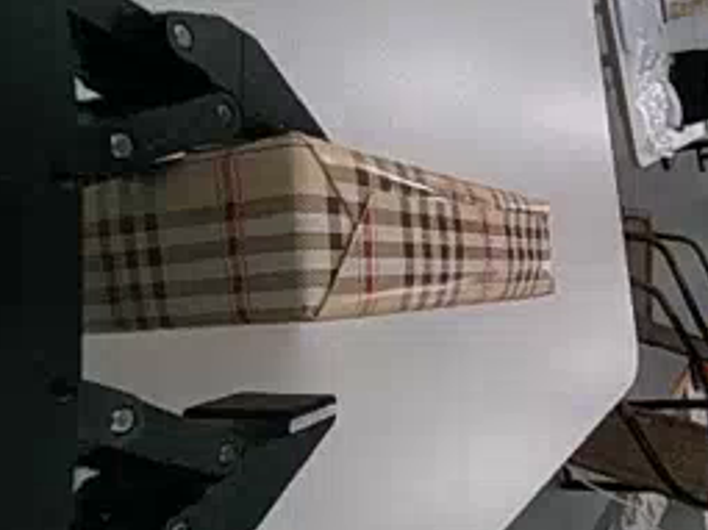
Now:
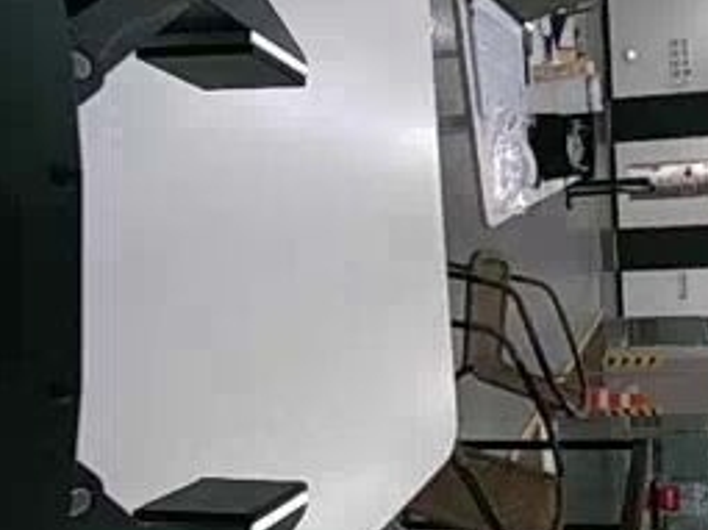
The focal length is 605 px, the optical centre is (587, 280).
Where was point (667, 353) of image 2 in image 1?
out of view
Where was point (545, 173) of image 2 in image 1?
[688, 116]
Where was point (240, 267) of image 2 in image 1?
[433, 145]
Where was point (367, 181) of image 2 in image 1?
[540, 78]
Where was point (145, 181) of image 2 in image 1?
[342, 36]
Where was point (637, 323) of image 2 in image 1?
out of view
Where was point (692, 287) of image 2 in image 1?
out of view
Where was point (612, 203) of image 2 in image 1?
out of view
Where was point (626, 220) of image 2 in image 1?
out of view
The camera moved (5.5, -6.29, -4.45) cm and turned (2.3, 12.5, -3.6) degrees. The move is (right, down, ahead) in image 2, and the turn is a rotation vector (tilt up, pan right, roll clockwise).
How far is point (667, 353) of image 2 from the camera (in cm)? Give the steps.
Match in image 1: out of view, so can't triangulate
Depth ~ 832.0 cm
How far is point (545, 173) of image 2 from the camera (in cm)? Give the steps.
Match in image 1: (688, 116)
Lens distortion: small
Without the rotation = (688, 116) rotated by (-2.3, -12.5, 3.6) degrees = (564, 146)
Shift in y = 146 - 173 = -27 px
Pixels from centre = 146 - 280 = -134 px
Depth = (focal length * move down - pixels from centre * move ahead) / shift = (605 * (-6.29) - (-134) * (-4.45)) / (-27) = (-3805.45 - 596.3) / (-27) = -4401.75 / (-27) = 163.0 cm
